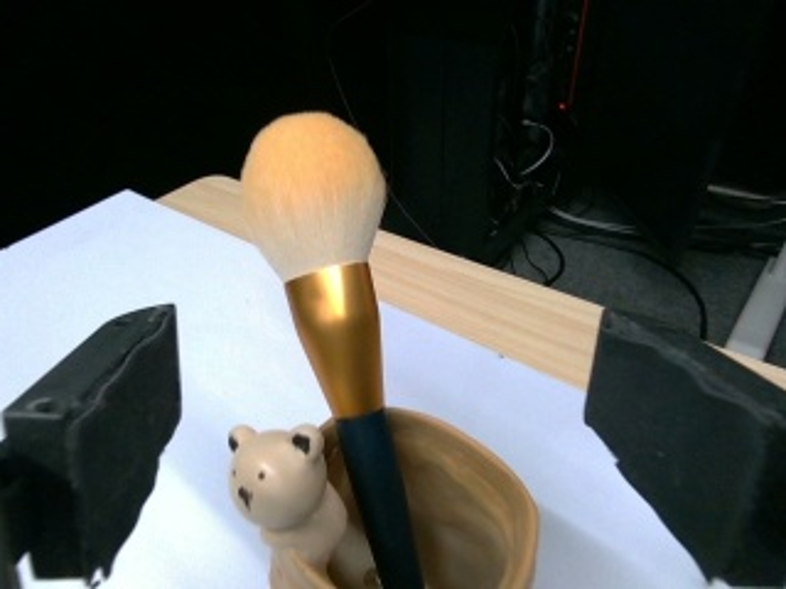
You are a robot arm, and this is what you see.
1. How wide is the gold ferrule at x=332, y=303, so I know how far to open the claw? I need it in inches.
The gold ferrule at x=332, y=303: about 1 inch.
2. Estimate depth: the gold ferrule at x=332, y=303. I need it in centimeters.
The camera is 16 centimeters from the gold ferrule at x=332, y=303.
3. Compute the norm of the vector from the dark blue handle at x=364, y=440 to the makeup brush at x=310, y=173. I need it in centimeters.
My estimate is 8 centimeters.
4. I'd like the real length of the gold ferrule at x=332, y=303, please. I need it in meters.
Somewhere around 0.05 meters.
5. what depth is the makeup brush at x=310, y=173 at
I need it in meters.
Its depth is about 0.16 meters.
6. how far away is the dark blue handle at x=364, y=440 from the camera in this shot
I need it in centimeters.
It's about 16 centimeters away.
